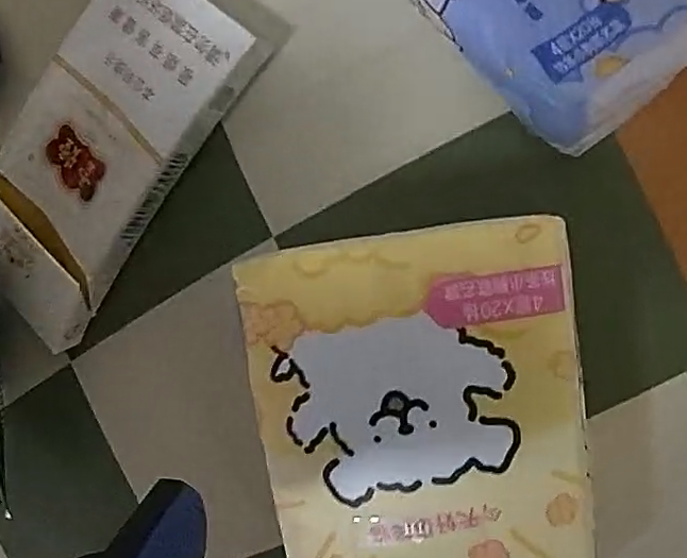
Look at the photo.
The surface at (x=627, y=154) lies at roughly 5 inches from the camera.
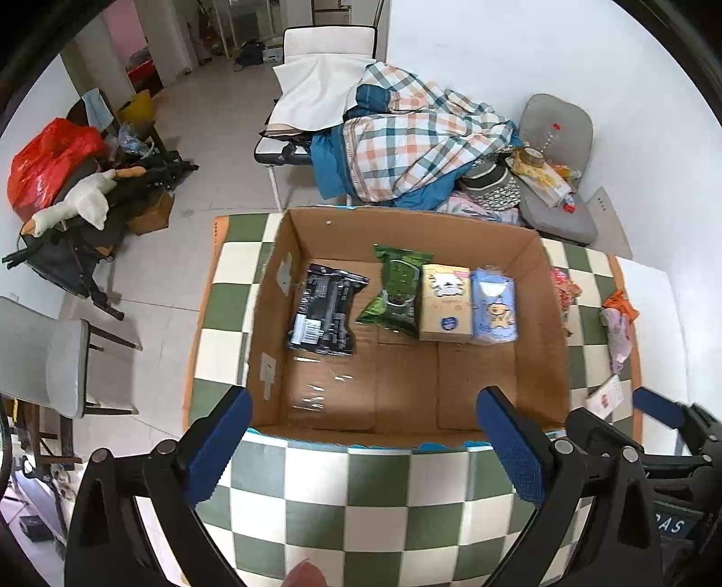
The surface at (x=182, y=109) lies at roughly 72 inches from the camera.
